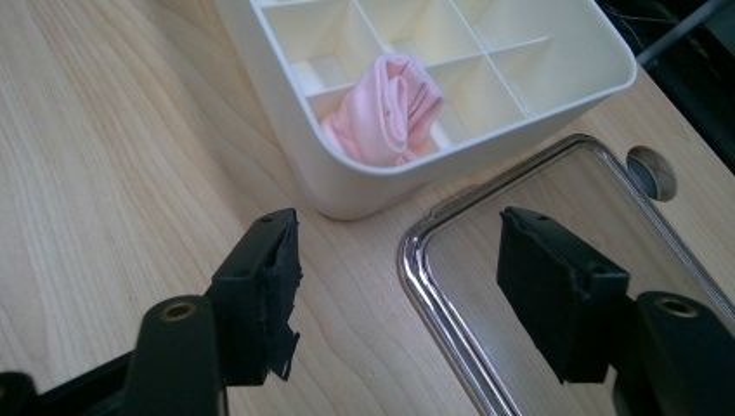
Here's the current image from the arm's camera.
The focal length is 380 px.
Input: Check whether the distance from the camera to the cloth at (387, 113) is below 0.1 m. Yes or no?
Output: no
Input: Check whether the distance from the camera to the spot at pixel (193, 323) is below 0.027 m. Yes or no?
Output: no
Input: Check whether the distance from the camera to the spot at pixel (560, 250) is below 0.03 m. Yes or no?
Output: no
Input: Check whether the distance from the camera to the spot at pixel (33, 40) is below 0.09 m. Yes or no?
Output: no
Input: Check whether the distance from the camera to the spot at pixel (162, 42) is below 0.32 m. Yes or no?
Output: yes
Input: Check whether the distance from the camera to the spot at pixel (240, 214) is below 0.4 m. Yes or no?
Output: yes
